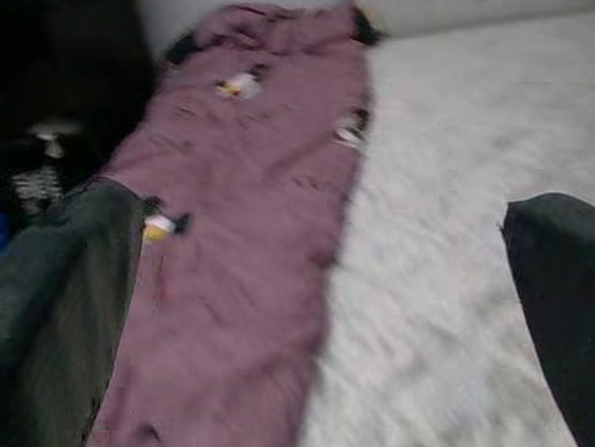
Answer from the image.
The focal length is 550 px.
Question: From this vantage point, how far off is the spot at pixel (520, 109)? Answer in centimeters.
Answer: From the lens, the spot at pixel (520, 109) is about 81.8 cm away.

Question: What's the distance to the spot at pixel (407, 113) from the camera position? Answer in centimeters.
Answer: The camera is separated from the spot at pixel (407, 113) by 87.9 cm.

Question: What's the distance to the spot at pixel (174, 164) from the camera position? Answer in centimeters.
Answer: The distance from the camera to the spot at pixel (174, 164) is 83.9 cm.

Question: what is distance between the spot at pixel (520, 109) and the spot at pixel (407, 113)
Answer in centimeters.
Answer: Between the spot at pixel (520, 109) and the spot at pixel (407, 113), the distance is 16.7 cm.

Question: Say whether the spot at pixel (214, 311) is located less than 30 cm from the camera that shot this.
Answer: No.

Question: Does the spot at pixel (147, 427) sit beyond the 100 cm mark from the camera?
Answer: No.

